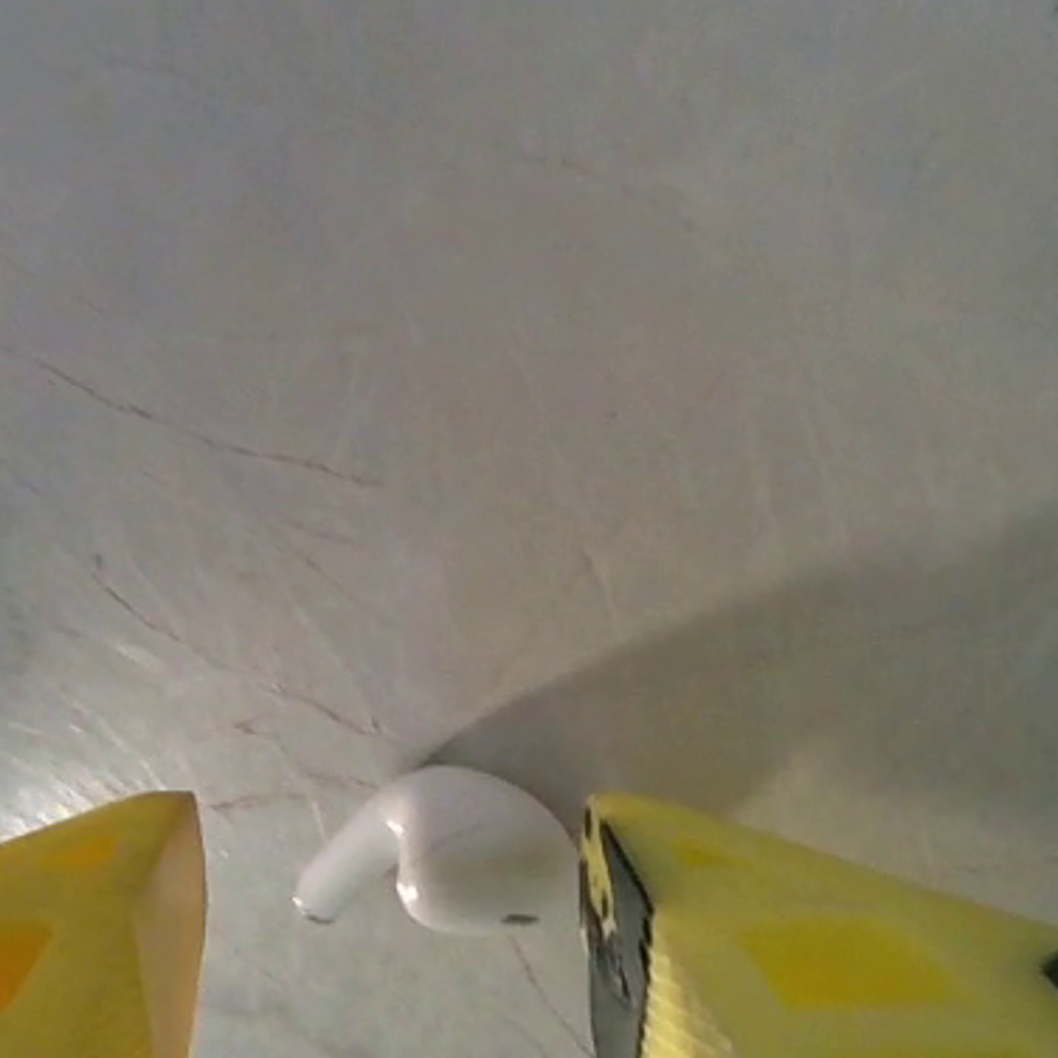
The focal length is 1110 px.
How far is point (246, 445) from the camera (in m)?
0.11
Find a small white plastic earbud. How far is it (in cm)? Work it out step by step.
Position in the image: (482, 853)
Endpoints: (433, 928), (447, 765)
Apparent size = sqrt((447 - 433)**2 + (928 - 765)**2) = 164 px
True size ~ 1.5 cm
Depth = focal length * true size / apparent size = 1110 * 1.5 / 164 = 10.2 cm
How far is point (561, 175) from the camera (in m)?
0.09
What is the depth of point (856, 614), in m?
0.09
